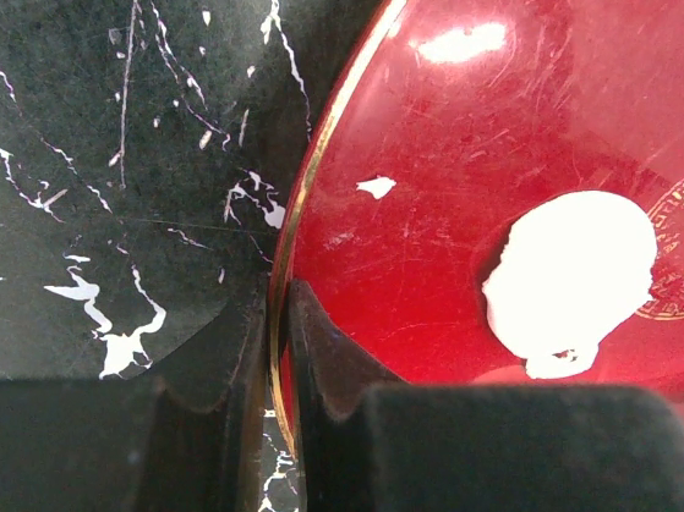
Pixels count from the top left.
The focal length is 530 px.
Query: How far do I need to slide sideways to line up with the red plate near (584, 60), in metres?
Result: 0.075 to the right
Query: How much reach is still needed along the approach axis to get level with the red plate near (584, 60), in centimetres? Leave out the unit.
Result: 3.0
